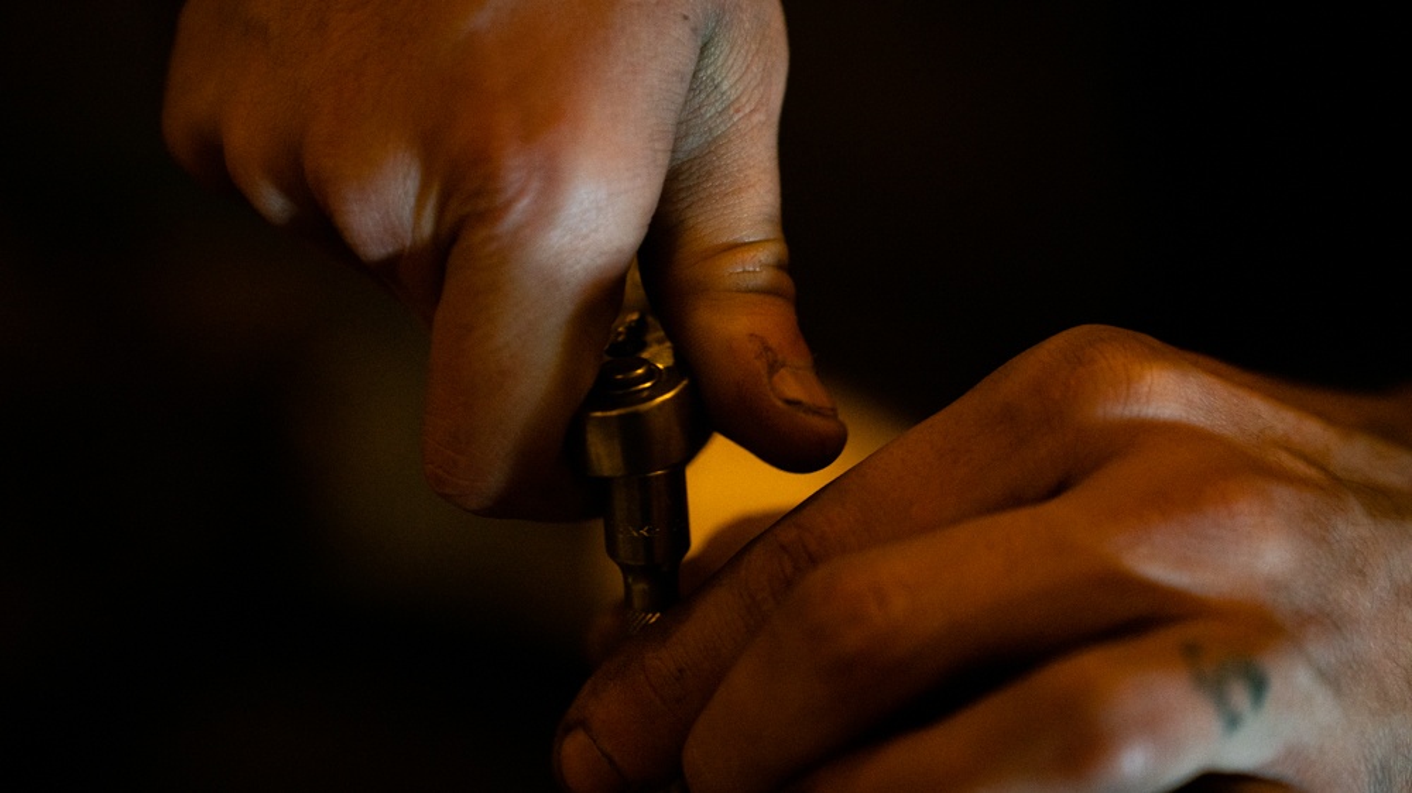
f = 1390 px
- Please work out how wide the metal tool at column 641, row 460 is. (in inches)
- 0.9 inches or so.
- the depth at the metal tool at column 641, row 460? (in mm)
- About 268 millimeters from the camera.
